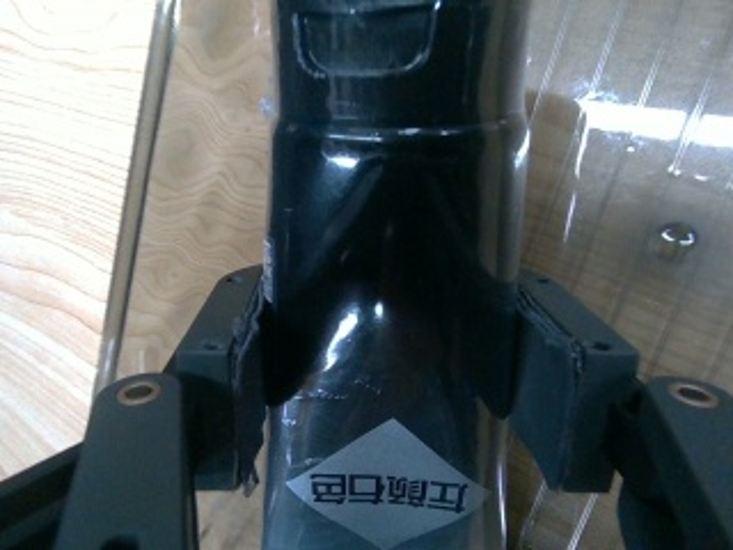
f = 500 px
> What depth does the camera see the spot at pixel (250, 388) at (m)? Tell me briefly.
In this image, the depth of the spot at pixel (250, 388) is roughly 0.076 meters.
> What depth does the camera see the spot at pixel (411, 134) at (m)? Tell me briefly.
In this image, the depth of the spot at pixel (411, 134) is roughly 0.070 meters.
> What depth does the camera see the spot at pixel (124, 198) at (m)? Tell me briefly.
In this image, the depth of the spot at pixel (124, 198) is roughly 0.190 meters.
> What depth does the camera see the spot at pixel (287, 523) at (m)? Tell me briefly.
In this image, the depth of the spot at pixel (287, 523) is roughly 0.083 meters.
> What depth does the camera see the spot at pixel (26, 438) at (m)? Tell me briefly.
In this image, the depth of the spot at pixel (26, 438) is roughly 0.239 meters.
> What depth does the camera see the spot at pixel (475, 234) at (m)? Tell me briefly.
In this image, the depth of the spot at pixel (475, 234) is roughly 0.076 meters.
